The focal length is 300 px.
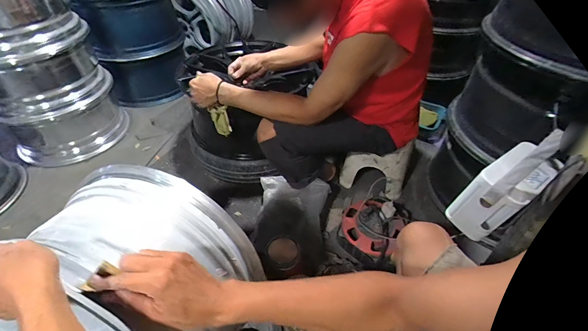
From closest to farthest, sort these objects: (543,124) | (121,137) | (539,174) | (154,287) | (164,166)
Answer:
(154,287) < (539,174) < (543,124) < (164,166) < (121,137)

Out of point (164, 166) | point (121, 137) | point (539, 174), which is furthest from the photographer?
point (121, 137)

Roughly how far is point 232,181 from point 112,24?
91.6 cm

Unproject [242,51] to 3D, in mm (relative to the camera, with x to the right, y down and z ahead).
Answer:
(-208, -460, 1202)

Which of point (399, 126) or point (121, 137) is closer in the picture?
point (399, 126)

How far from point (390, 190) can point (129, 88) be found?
4.349 ft

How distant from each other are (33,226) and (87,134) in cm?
48.0

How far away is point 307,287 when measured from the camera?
39.0 cm

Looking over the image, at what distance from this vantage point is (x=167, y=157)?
1296 millimetres

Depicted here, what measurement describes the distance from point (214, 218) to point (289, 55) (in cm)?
58.9

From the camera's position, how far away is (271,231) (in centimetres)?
94.8

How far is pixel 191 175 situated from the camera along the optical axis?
1.19 metres

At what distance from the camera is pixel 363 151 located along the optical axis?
0.96 meters

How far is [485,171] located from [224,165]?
0.82m

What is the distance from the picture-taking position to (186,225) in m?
0.50

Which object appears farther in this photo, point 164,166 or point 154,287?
point 164,166

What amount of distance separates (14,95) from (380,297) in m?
1.42

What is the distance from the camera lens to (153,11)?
133.8cm

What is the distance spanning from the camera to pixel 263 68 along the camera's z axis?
0.93 meters

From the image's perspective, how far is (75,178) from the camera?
135.5 centimetres

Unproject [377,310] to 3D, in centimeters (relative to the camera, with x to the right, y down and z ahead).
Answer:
(10.7, 18.4, 37.9)

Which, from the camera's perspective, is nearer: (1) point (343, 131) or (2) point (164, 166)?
(1) point (343, 131)

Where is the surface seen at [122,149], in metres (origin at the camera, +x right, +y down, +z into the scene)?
(-0.777, -0.072, 1.348)
